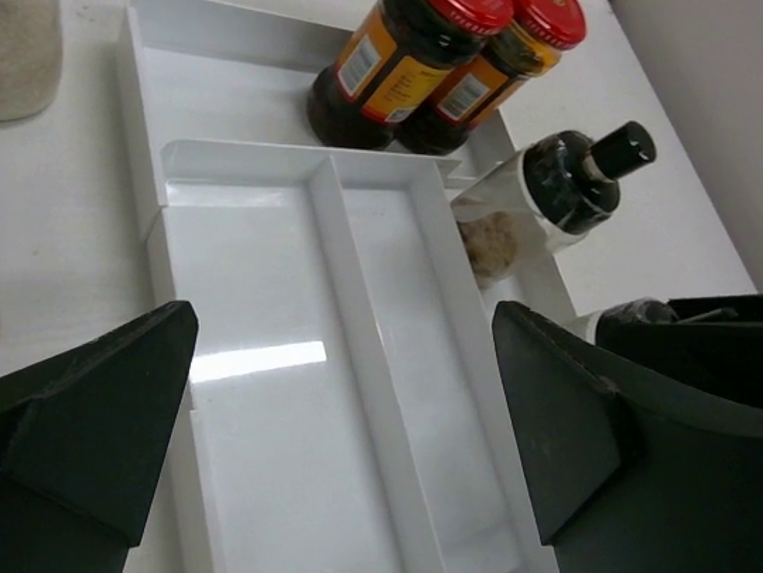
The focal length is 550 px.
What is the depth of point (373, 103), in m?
0.329
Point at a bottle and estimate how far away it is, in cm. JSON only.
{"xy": [541, 201], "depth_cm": 30.5}
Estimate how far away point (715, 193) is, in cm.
71.1
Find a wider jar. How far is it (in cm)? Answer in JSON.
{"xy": [444, 3], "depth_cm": 26.7}
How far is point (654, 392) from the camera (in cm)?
8.3
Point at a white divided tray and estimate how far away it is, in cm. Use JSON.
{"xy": [344, 450], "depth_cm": 28.6}
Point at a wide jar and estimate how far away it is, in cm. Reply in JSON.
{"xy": [547, 26], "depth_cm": 30.8}
